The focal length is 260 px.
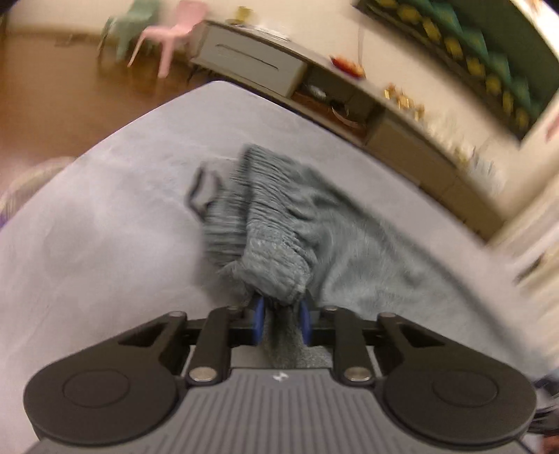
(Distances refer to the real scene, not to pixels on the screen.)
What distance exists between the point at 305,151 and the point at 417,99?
1472 millimetres

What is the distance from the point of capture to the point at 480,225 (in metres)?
1.374

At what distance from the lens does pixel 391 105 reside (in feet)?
3.952

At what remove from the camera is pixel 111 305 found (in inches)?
5.76

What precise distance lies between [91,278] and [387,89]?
67.85 inches

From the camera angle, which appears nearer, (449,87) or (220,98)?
(220,98)

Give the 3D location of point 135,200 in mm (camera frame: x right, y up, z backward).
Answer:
(-130, 32, -204)

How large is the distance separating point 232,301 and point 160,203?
0.361 ft

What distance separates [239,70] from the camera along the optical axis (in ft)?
4.042

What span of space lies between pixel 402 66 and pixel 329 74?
47.4cm

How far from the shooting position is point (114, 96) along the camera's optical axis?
42.43 inches

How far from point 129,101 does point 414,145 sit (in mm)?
1564

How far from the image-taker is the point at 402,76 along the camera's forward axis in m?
1.266

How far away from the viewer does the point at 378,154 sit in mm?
1317

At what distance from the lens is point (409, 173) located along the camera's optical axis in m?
1.333

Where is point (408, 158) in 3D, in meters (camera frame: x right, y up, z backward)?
(0.698, 0.440, -1.273)

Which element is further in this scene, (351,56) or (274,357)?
(351,56)

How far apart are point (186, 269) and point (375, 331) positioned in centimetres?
15.0

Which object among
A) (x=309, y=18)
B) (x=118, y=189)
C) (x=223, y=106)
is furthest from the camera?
(x=309, y=18)

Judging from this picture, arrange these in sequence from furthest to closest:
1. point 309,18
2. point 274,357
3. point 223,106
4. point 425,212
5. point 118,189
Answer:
1. point 309,18
2. point 425,212
3. point 223,106
4. point 118,189
5. point 274,357

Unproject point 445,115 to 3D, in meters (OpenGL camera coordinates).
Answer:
(1.019, 0.758, -1.254)

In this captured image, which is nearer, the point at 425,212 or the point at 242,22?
the point at 425,212

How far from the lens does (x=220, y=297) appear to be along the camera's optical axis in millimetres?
187
